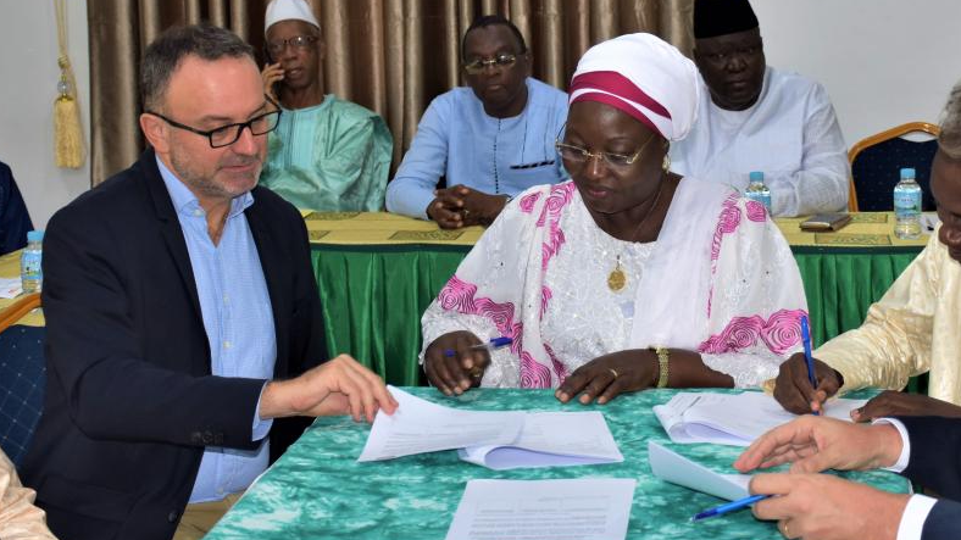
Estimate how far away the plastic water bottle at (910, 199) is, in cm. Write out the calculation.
Edges: (907, 167), (908, 240)
Real size ≈ 26.6 cm
Apparent size = sqrt((908 - 907)^2 + (240 - 167)^2) = 73 px
Focal length ≈ 1230 px
Depth = focal length * real size / apparent size = 1230 * 26.6 / 73 = 448.2 cm
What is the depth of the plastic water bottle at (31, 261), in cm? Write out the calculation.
Edges: (32, 230), (30, 292)
Real size ≈ 20.1 cm
Apparent size = sqrt((32 - 30)^2 + (292 - 230)^2) = 62 px
Depth = focal length * real size / apparent size = 1230 * 20.1 / 62 = 398.8 cm
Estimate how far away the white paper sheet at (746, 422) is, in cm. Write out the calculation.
Edges: (653, 407), (859, 407)
Real size ≈ 36.3 cm
Apparent size = 859 - 653 = 206 px
Depth = focal length * real size / apparent size = 1230 * 36.3 / 206 = 216.7 cm
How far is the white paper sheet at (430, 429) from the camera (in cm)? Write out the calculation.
Edges: (367, 436), (523, 414)
Real size ≈ 26.7 cm
Apparent size = sqrt((523 - 367)^2 + (436 - 414)^2) = 158 px
Depth = focal length * real size / apparent size = 1230 * 26.7 / 158 = 207.9 cm
